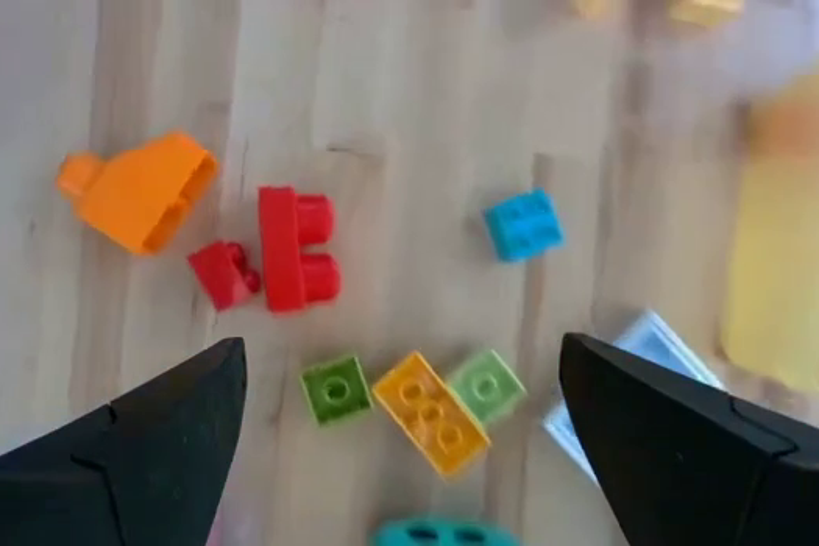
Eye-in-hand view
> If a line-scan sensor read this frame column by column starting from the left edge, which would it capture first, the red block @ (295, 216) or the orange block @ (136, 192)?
the orange block
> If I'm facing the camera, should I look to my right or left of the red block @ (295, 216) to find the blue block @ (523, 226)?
left
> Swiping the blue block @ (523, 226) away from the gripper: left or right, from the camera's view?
right
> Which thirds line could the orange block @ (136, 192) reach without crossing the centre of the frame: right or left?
left
